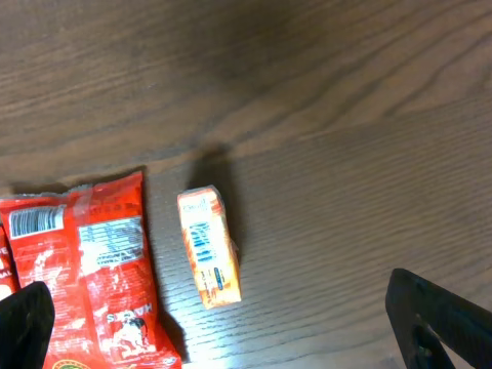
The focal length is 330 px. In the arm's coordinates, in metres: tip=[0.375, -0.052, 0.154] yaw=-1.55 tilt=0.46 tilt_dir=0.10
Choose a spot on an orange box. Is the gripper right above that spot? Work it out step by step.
Orange box: pixel (206, 237)
Where the gripper would land: (218, 244)
Offset right in the picture ≈ -0.007 m
Offset up in the picture ≈ 0.005 m
Picture right, in the arm's axes = (cos(yaw), sin(yaw)) = (cos(-1.55), sin(-1.55)) = (0.021, -1.000)
Picture up, in the arm's axes = (-sin(yaw), cos(yaw)) = (1.000, 0.021)
Move = offset right × picture right + offset up × picture up = -0.007 × (0.021, -1.000) + 0.005 × (1.000, 0.021) = (0.005, 0.007) m
New position = tip + move = (0.375, -0.052) + (0.005, 0.007) = (0.380, -0.045) m
Distance to move = √(0.005² + 0.007²) = 0.009 m
Lined up (within 0.02 m)? 0.009 < 0.02, so yes
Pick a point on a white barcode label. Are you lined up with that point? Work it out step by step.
White barcode label: pixel (35, 220)
Where the gripper would land: (218, 244)
Offset right in the picture ≈ -0.131 m
Offset up in the picture ≈ 0.012 m
Picture right, in the arm's axes = (cos(yaw), sin(yaw)) = (cos(-1.55), sin(-1.55)) = (0.021, -1.000)
Picture up, in the arm's axes = (-sin(yaw), cos(yaw)) = (1.000, 0.021)
Move = offset right × picture right + offset up × picture up = -0.131 × (0.021, -1.000) + 0.012 × (1.000, 0.021) = (0.009, 0.131) m
New position = tip + move = (0.375, -0.052) + (0.009, 0.131) = (0.384, 0.079) m
Distance to move = √(0.009² + 0.131²) = 0.131 m
Lined up (within 0.02 m)? 0.131 ≥ 0.02, so no
